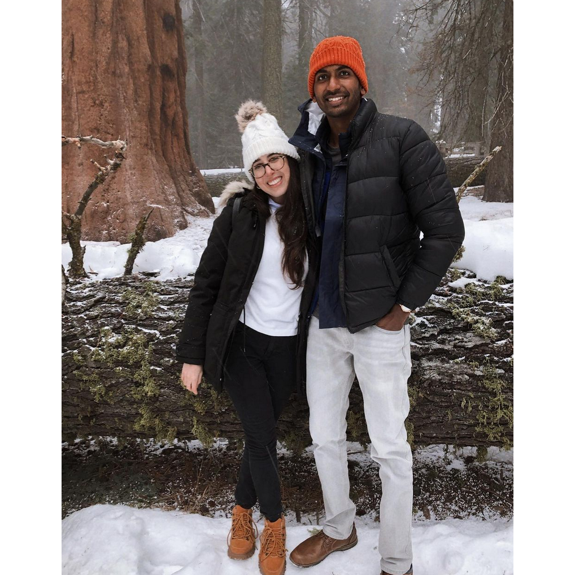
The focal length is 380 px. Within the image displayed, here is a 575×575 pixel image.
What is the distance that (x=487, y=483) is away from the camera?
2531 mm

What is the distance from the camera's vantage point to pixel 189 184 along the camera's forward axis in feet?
12.9

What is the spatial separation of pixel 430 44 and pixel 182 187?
8.94ft

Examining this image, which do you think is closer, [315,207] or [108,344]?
[315,207]

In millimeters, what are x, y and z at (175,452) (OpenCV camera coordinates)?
(-858, 1265, 2910)

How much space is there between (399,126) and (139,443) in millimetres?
2777

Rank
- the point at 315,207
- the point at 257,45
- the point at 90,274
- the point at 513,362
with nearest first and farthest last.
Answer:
the point at 315,207 < the point at 513,362 < the point at 90,274 < the point at 257,45

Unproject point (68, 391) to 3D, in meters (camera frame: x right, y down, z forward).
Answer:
(-1.33, 0.63, 2.31)

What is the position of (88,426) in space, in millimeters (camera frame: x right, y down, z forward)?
(-1254, 874, 2395)

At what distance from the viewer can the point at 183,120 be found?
12.6 ft

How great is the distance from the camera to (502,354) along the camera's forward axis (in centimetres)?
215

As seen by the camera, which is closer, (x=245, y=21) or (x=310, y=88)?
(x=310, y=88)

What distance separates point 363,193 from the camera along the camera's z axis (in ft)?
4.92

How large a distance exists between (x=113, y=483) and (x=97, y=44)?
11.9ft

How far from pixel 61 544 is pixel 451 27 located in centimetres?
488

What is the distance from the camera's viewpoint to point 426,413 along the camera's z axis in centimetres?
216

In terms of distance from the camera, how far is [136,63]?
11.6 ft

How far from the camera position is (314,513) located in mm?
2375

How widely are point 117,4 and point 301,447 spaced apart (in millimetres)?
4037

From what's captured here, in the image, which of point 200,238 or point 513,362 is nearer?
point 513,362

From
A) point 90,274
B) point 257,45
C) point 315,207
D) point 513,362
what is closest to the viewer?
point 315,207

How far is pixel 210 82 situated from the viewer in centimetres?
379

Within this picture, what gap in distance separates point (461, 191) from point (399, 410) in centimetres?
213
